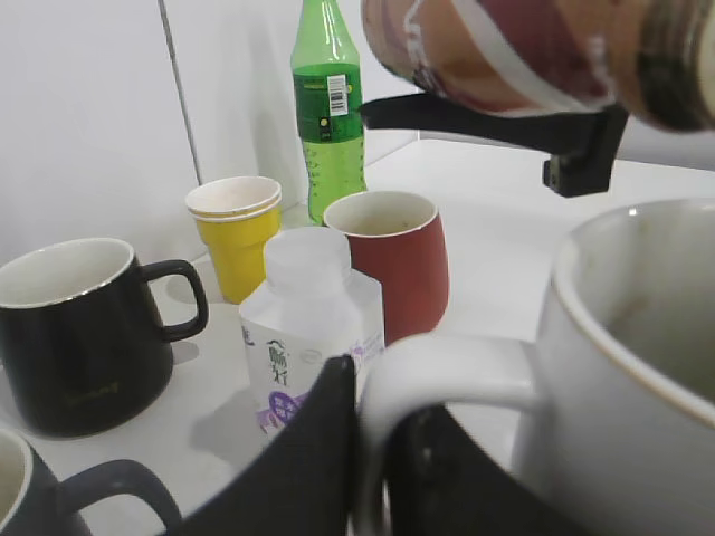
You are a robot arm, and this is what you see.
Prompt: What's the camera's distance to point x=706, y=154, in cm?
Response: 65.1 cm

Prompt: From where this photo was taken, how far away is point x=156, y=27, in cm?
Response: 43.7 cm

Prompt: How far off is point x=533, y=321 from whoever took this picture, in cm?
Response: 38.0 cm

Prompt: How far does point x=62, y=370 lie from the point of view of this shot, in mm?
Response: 300 mm

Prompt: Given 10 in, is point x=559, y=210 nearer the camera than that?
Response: no

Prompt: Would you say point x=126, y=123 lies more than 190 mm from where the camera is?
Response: yes

